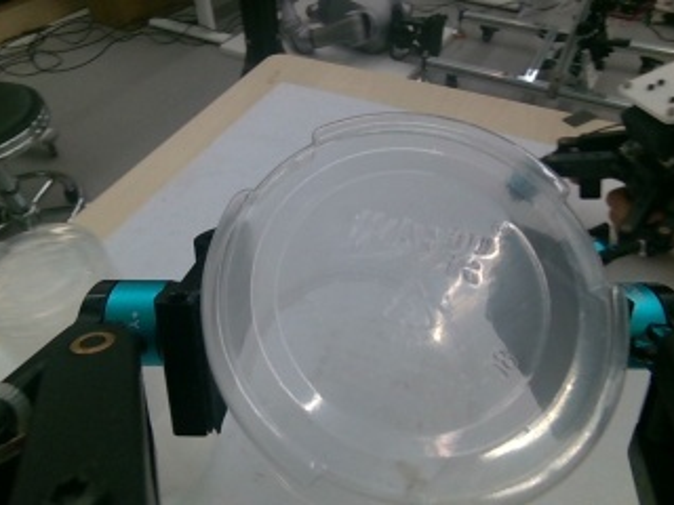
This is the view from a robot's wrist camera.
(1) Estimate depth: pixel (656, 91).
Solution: 310 mm
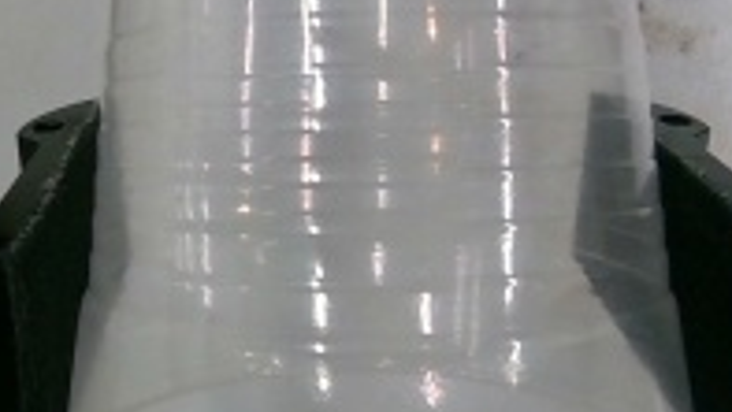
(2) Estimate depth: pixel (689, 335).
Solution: 89 mm
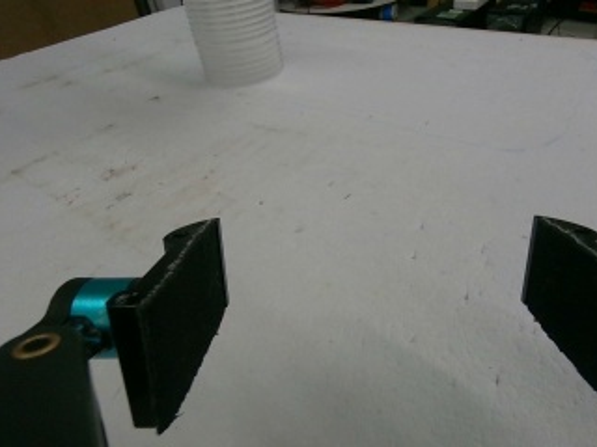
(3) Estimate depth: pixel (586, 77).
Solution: 267 mm
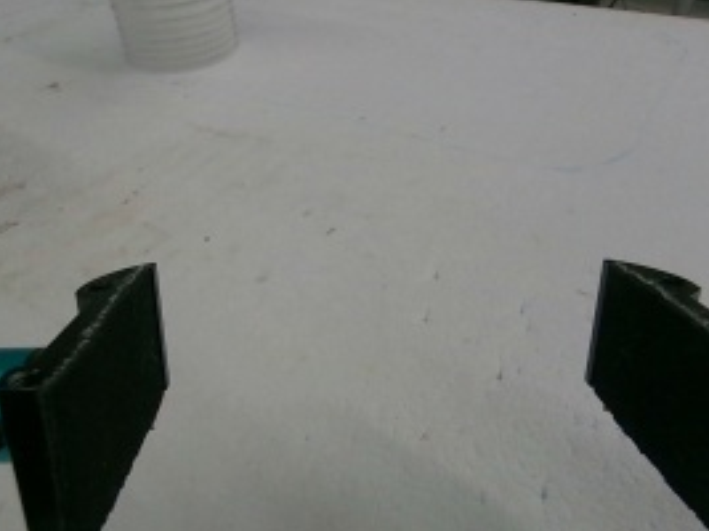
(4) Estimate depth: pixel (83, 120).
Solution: 285 mm
